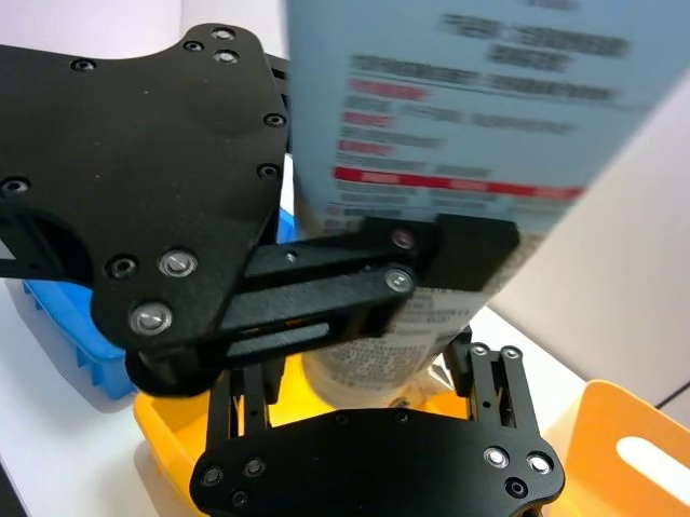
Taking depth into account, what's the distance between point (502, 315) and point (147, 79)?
~22.2 in
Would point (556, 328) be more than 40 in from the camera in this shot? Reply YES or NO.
NO
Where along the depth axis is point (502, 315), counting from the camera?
~23.0 in
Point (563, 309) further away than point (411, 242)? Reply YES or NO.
YES
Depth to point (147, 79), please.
~4.1 in
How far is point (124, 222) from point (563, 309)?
~21.8 in
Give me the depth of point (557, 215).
~3.4 in
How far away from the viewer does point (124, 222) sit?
~3.2 in
